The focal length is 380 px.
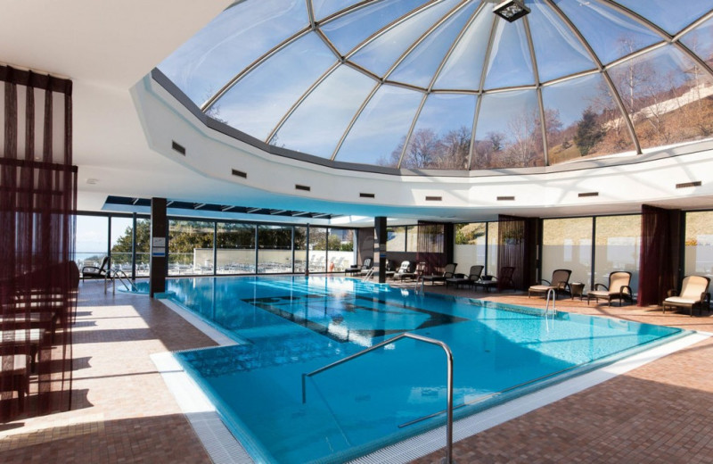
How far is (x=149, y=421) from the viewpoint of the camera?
3.74 meters

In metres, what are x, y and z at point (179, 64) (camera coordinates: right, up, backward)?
(-3.19, 3.01, -6.92)

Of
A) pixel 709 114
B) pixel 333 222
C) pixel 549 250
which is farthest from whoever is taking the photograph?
pixel 333 222

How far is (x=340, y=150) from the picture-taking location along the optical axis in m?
12.5

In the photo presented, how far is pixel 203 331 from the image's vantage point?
7.64m

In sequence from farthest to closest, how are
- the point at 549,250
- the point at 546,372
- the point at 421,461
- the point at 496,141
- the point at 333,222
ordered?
the point at 333,222
the point at 549,250
the point at 496,141
the point at 546,372
the point at 421,461

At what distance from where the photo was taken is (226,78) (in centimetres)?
835

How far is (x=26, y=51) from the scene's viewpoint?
3.26 metres

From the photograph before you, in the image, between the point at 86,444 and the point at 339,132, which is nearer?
the point at 86,444

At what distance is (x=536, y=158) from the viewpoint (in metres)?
12.6

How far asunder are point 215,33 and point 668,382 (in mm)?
9087

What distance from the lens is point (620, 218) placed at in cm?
1363

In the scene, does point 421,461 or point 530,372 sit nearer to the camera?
point 421,461

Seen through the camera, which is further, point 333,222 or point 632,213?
point 333,222

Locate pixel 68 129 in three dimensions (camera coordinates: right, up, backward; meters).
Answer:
(-2.91, 1.03, -3.87)

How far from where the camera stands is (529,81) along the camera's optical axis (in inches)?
434

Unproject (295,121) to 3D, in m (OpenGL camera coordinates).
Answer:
(-1.71, 3.08, -10.74)

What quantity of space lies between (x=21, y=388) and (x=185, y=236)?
53.9 ft

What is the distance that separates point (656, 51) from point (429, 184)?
6.81m

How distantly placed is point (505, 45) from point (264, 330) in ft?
30.3

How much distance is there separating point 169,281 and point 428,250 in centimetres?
1254

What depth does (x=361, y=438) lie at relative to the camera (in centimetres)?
407

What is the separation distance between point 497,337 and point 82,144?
8.56 meters
